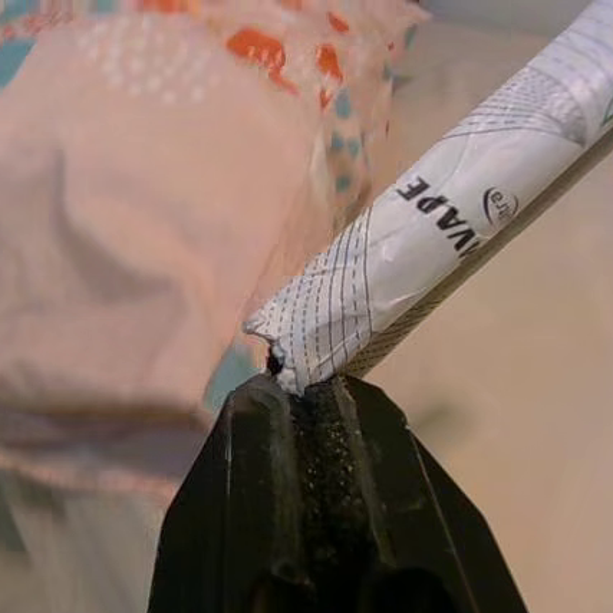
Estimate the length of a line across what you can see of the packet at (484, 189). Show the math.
Real size ≈ 1.9 cm
Endpoints: (440, 141), (520, 229)
Apparent size = √((520 - 440)² + (229 - 141)²) = 119 px
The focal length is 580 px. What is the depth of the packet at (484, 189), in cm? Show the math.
Distance from the camera = focal length · real size / apparent size = 580 · 1.9 / 119 = 9.3 cm
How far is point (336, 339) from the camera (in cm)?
8.9
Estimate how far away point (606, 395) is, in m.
0.290
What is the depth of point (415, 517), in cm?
6.4
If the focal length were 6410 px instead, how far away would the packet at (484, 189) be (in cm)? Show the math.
Distance from the camera = focal length · real size / apparent size = 6410 · 1.9 / 119 = 102.3 cm
